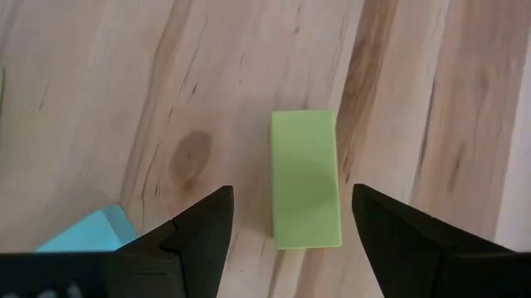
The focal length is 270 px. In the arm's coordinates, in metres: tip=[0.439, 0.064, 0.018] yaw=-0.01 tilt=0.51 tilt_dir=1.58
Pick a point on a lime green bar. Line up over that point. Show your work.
Lime green bar: pixel (306, 179)
Spot straight below the gripper: (294, 195)
Error right in the image ≈ 0.005 m
Error up in the image ≈ 0.007 m
Image right, in the arm's axes = (cos(yaw), sin(yaw)) = (cos(-0.01), sin(-0.01)) = (1.000, -0.010)
Image up, in the arm's axes = (-sin(yaw), cos(yaw)) = (0.010, 1.000)
Move = error right · image right + error up · image up = 0.005 · (1.000, -0.010) + 0.007 · (0.010, 1.000) = (0.005, 0.007) m
Target = tip + move = (0.439, 0.064) + (0.005, 0.007) = (0.444, 0.071) m
Distance to move = √(0.005² + 0.007²) = 0.009 m
Lined up before moving (within 0.02 m)? 0.009 < 0.02, so yes
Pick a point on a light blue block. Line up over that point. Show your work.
Light blue block: pixel (87, 236)
Spot straight below the gripper: (294, 195)
Error right in the image ≈ -0.091 m
Error up in the image ≈ -0.018 m
Image right, in the arm's axes = (cos(yaw), sin(yaw)) = (cos(-0.01), sin(-0.01)) = (1.000, -0.010)
Image up, in the arm's axes = (-sin(yaw), cos(yaw)) = (0.010, 1.000)
Move = error right · image right + error up · image up = -0.091 · (1.000, -0.010) + (-0.018) · (0.010, 1.000) = (-0.091, -0.017) m
Target = tip + move = (0.439, 0.064) + (-0.091, -0.017) = (0.348, 0.047) m
Distance to move = √((-0.091)² + (-0.017)²) = 0.093 m
Lined up before moving (within 0.02 m)? 0.093 ≥ 0.02, so no
